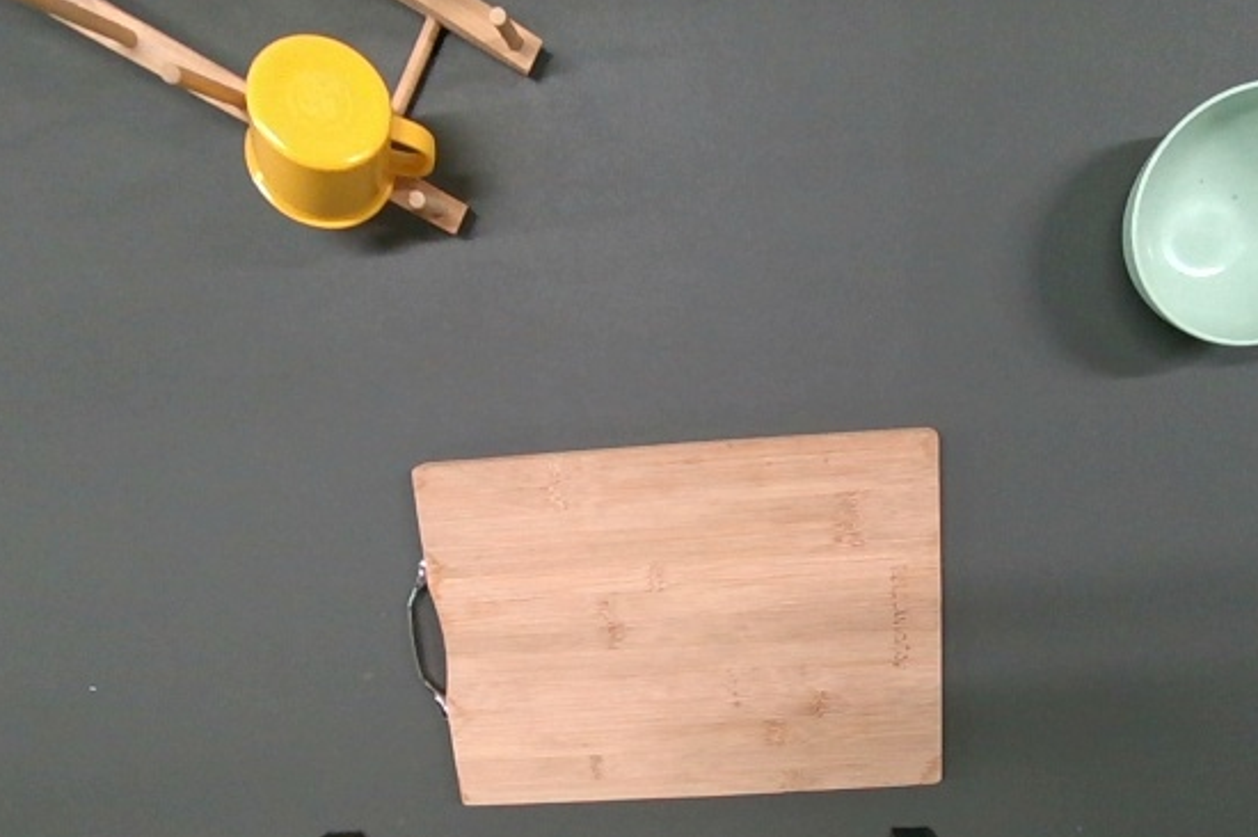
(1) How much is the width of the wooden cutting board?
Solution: 32.2 cm or so.
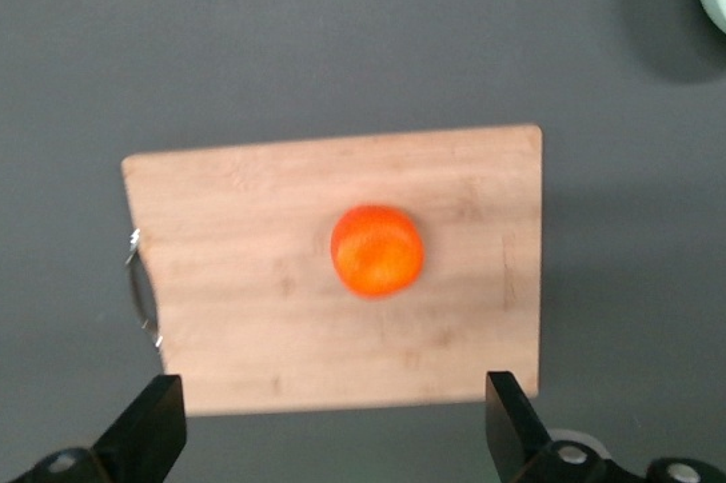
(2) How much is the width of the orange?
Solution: 6.5 cm or so.
